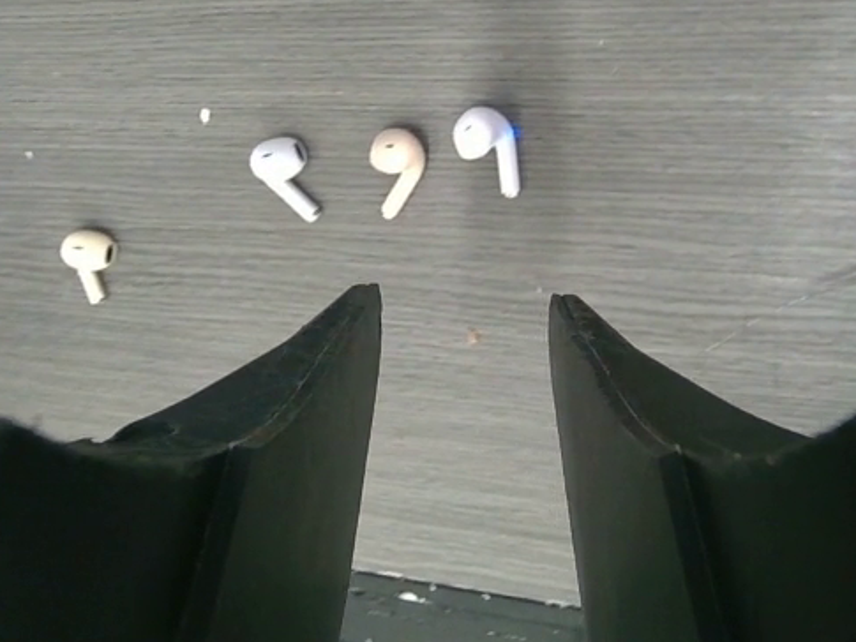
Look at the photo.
the tiny white earbud at pixel (397, 150) left or right of hand: left
end effector to the tiny white earbud at pixel (397, 150) axial: 0.08m
